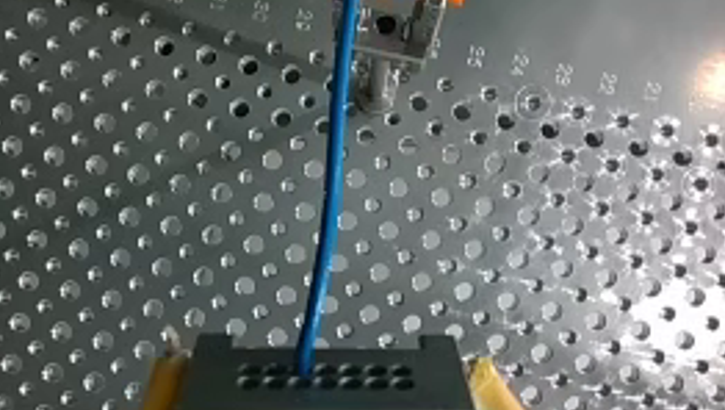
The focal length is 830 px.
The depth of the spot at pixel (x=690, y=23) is 38.9 cm.
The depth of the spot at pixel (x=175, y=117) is 38.5 cm.
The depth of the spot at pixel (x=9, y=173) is 38.3 cm.
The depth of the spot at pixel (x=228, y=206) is 38.4 cm.
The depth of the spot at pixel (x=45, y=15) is 38.6 cm.
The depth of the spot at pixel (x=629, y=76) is 38.8 cm.
